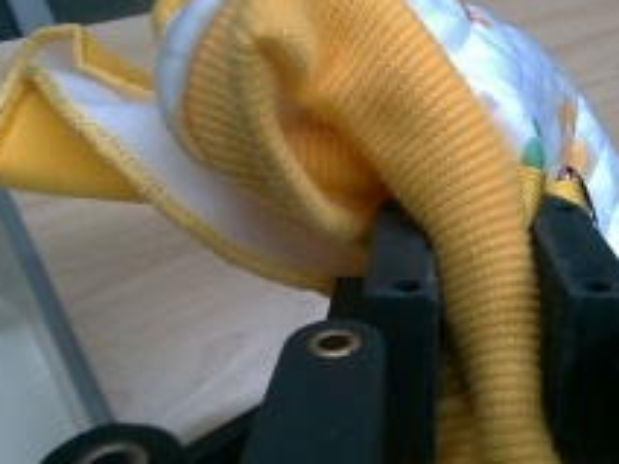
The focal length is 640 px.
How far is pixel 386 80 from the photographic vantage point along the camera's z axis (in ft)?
0.281

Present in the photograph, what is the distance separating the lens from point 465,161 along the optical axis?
0.280ft

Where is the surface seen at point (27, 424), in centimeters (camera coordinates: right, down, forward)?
(-10.1, 7.0, 25.3)

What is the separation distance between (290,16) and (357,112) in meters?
0.016

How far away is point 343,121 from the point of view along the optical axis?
3.54 inches

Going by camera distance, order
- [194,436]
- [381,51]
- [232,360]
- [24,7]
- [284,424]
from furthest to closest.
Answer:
[24,7]
[232,360]
[194,436]
[381,51]
[284,424]

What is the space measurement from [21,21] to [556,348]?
1.531 metres

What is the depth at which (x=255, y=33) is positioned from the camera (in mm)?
84

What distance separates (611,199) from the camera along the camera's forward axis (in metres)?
0.130

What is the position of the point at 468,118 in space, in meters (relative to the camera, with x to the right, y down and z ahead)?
(0.022, -0.016, 0.086)

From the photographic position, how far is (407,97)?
0.085 metres

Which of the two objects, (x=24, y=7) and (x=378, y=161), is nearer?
(x=378, y=161)

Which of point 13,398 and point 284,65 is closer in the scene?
point 284,65

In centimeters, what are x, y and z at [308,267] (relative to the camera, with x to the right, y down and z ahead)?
(0.0, 0.6, 11.2)

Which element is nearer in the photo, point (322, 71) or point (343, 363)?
point (343, 363)

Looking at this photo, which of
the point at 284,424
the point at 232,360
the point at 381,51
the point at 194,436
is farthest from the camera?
the point at 232,360

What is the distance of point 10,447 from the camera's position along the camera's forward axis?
24.8 centimetres

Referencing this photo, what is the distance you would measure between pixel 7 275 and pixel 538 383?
22.4cm

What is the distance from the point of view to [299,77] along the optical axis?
0.087m

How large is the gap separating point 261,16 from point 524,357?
0.057m

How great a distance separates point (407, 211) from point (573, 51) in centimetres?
41.6

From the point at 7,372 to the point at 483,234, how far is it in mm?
231

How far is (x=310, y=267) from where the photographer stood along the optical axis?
0.366 ft
